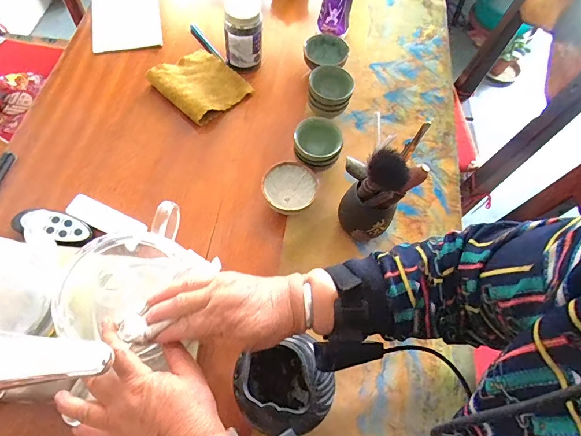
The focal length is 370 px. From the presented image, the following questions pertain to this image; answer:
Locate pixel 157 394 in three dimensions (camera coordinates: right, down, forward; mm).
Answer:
(-117, 155, 316)

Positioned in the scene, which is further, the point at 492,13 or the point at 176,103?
the point at 492,13

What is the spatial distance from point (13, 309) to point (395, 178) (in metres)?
0.455

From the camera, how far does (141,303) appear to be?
370 millimetres

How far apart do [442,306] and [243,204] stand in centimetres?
36.5

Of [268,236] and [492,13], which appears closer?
[268,236]

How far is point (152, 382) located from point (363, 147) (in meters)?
0.531

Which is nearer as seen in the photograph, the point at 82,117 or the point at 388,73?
the point at 82,117

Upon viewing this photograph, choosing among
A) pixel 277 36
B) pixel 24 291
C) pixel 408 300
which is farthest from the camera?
pixel 277 36

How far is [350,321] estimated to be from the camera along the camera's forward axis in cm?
37.3

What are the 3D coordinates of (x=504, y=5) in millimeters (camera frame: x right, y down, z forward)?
(968, -965, 1713)

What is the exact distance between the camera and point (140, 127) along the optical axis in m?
0.696

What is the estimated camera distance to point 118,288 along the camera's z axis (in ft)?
1.255

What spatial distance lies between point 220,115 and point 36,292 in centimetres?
43.7

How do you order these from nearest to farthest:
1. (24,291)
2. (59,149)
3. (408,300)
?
(408,300) < (24,291) < (59,149)

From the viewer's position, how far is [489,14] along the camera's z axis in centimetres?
181.1

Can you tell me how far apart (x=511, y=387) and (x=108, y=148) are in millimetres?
694

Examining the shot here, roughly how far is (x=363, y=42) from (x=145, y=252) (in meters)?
0.648

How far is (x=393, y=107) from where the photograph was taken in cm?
73.9

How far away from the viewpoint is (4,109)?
3.232 feet

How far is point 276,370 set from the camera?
19.90 inches

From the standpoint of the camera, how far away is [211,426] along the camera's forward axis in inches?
12.60

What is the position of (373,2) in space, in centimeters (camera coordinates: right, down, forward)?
(18.9, -49.2, 84.6)
